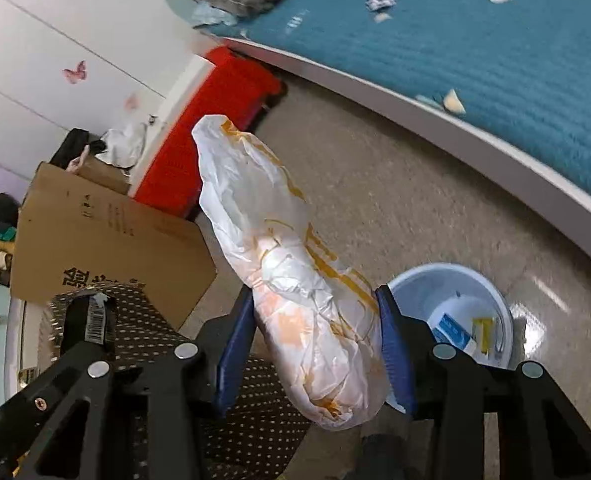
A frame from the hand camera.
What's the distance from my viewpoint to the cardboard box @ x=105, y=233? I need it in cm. about 92.3 centimeters
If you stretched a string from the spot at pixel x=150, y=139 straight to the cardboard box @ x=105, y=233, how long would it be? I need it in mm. about 518 millimeters
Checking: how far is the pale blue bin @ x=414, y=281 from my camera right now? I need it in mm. about 488 millimeters
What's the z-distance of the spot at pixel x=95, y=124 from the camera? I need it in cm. about 122.9 centimeters
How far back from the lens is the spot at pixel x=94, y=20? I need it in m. about 0.898 meters
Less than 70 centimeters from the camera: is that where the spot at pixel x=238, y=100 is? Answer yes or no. no
